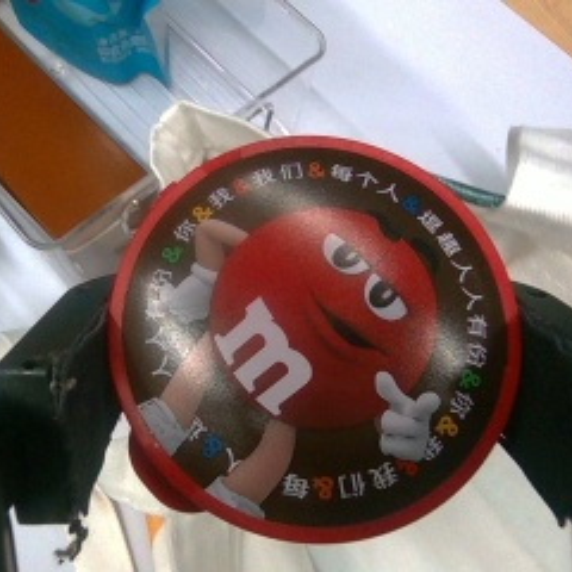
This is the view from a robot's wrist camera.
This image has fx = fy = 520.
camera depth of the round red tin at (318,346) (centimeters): 8.2
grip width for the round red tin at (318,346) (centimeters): 6.4
